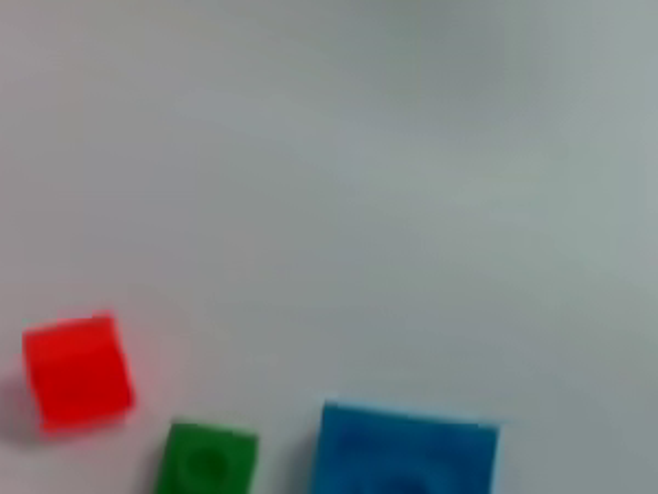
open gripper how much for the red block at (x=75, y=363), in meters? about 0.016 m
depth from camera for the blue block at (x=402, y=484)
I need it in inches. about 9.3 in
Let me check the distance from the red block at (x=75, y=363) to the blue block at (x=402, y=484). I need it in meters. about 0.060 m
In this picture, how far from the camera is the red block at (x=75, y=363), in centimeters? about 22.9 cm
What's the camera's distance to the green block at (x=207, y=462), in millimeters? about 232 mm
